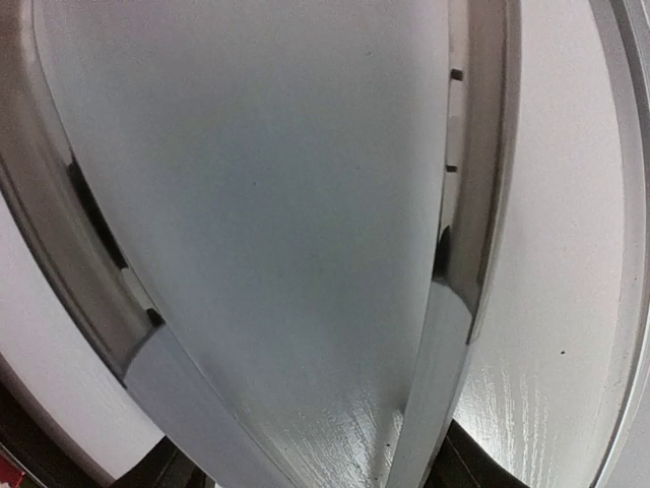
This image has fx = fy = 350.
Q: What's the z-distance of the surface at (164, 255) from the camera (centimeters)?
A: 7.5 centimeters.
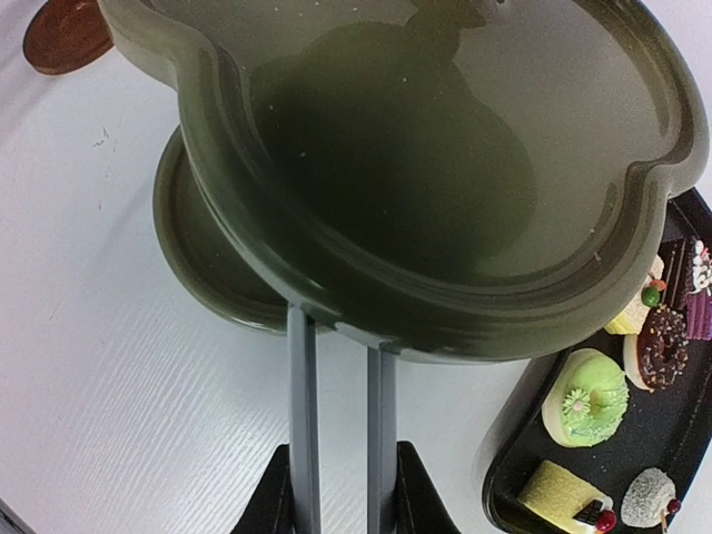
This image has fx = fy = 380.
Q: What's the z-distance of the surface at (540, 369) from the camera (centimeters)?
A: 23.2 centimeters.
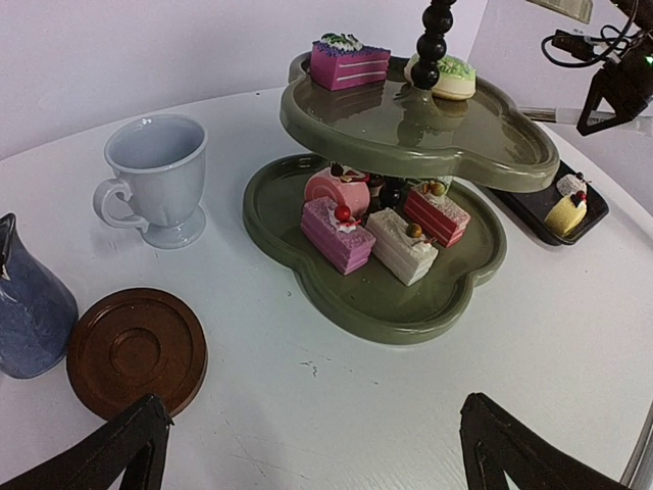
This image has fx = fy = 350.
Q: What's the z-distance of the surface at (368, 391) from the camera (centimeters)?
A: 23.3 centimeters.
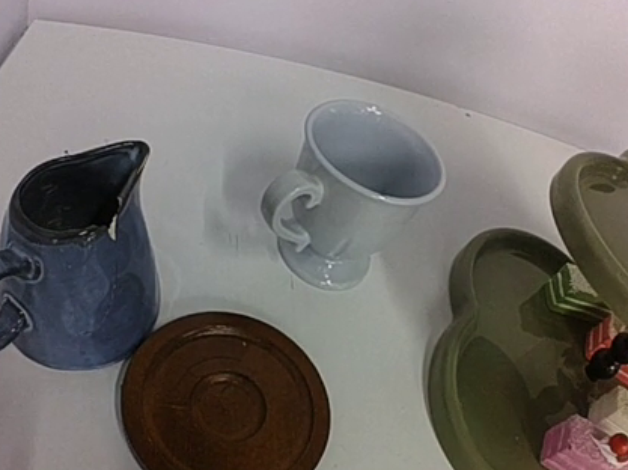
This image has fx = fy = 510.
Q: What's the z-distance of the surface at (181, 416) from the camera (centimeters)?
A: 23.8 centimeters.
